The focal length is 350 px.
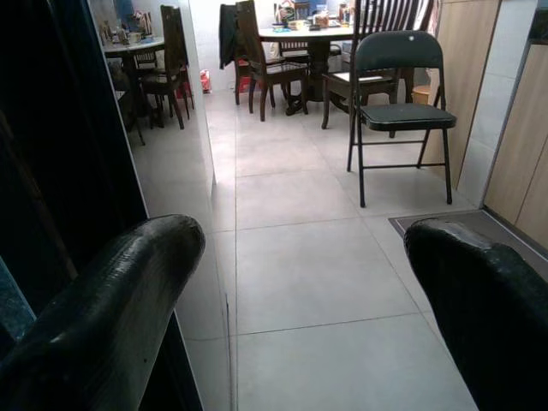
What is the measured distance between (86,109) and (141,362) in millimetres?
179

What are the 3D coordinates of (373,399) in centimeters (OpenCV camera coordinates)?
(25.1, 49.5, 86.6)

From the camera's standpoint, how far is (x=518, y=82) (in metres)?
1.359

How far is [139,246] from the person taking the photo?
0.248 feet

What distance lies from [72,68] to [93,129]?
35 mm

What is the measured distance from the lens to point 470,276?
0.075 metres

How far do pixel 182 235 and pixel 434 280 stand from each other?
2.71 inches

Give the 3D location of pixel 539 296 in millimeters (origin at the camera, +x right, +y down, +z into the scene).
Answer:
(49, 17, 63)

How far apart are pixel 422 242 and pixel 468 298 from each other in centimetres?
2.3

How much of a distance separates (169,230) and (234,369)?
0.981 meters

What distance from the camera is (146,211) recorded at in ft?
0.827

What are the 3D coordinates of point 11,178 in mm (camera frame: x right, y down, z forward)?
(-136, -13, 177)

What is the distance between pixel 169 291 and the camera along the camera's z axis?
81 mm

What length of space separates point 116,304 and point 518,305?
0.073 meters

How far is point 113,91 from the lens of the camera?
212 mm

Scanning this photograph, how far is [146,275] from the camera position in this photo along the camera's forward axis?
0.069 meters

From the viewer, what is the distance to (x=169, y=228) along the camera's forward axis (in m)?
0.091

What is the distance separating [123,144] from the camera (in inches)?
8.80
